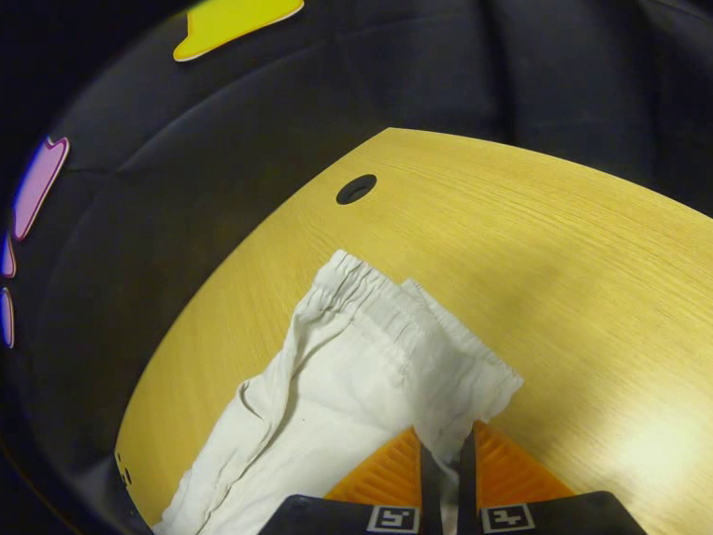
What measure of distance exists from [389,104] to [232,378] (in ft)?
1.572

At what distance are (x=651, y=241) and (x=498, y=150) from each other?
18.7 cm

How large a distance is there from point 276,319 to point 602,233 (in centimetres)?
27.5

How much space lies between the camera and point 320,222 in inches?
13.47

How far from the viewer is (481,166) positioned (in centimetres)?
25.4

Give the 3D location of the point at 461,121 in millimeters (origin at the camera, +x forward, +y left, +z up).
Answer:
(466, -168, 311)

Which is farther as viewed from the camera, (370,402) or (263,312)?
(263,312)

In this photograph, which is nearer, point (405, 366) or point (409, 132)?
point (405, 366)

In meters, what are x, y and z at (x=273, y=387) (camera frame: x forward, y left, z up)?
(0.204, 0.068, -0.098)

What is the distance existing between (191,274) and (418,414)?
0.429m

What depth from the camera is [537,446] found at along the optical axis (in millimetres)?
93

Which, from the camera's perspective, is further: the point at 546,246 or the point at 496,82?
the point at 496,82

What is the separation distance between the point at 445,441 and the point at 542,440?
4.6 cm

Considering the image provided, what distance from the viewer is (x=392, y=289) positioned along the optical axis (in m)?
0.194

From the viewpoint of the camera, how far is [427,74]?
395mm

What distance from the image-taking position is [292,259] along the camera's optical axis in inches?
12.69

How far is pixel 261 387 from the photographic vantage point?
21.3 centimetres

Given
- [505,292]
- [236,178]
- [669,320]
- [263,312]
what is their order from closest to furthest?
[669,320] → [505,292] → [263,312] → [236,178]

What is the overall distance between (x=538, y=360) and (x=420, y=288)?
8.8 centimetres

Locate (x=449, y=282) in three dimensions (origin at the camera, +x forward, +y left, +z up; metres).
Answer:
(0.187, -0.060, -0.011)

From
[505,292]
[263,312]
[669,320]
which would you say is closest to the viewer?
[669,320]

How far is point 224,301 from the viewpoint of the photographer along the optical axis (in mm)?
360

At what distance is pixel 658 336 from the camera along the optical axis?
0.281 feet
